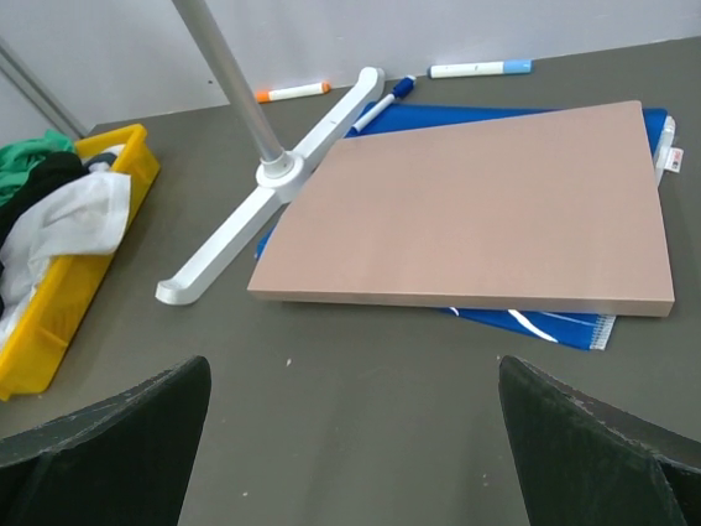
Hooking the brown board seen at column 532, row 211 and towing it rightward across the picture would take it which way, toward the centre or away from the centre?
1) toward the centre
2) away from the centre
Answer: 2
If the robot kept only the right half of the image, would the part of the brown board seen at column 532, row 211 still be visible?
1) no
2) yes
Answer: 2
